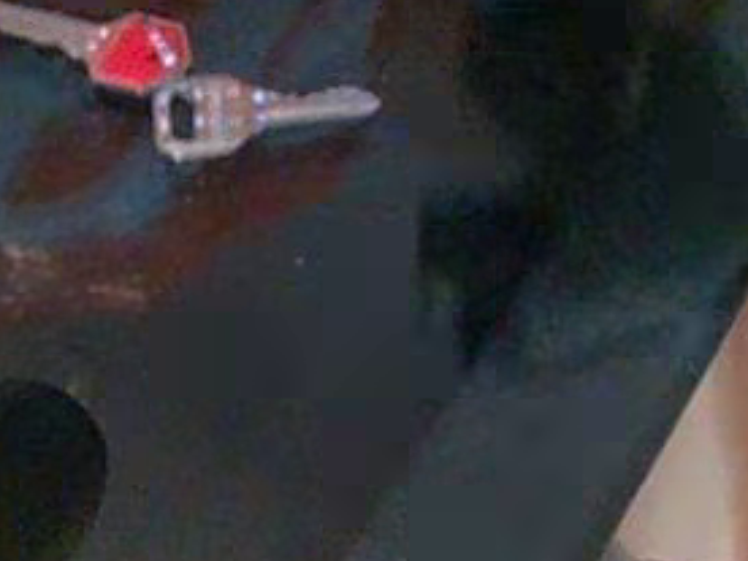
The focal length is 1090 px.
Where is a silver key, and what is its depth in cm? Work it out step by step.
Position in the image: (204, 112)
Edges: (153, 119), (367, 119)
Size in the image = 367 − 153 = 214 px
True size ≈ 4.5 cm
Depth = focal length × true size / size in the image = 1090 × 4.5 / 214 = 22.9 cm
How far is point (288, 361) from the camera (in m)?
0.213
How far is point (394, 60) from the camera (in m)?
0.237
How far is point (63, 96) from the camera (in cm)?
23.2
